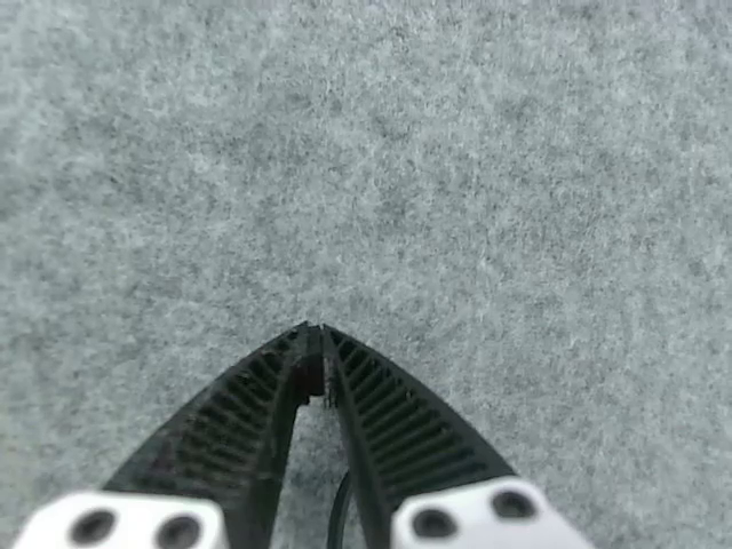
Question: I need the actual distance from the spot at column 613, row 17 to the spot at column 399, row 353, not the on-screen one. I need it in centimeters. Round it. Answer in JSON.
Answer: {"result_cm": 12}

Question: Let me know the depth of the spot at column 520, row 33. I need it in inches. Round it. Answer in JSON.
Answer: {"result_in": 6}

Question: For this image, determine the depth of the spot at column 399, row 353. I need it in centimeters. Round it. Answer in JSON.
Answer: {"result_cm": 14}

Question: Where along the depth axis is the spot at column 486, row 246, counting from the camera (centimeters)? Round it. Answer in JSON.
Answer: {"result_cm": 14}

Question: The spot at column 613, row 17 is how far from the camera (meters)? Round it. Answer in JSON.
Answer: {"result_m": 0.15}

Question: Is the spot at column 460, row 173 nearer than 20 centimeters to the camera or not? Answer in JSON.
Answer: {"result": true}

